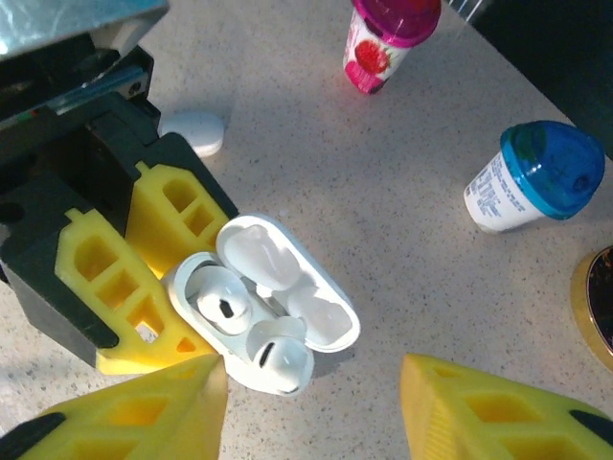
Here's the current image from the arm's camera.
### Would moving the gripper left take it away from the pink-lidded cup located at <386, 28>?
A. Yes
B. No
A. Yes

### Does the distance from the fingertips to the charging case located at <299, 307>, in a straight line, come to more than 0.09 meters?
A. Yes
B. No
B. No

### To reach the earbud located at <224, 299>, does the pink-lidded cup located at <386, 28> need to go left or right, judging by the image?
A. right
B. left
B. left

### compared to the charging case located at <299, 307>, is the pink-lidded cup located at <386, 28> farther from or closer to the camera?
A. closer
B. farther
B. farther

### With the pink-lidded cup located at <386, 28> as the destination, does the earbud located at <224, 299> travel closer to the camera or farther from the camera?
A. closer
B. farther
B. farther

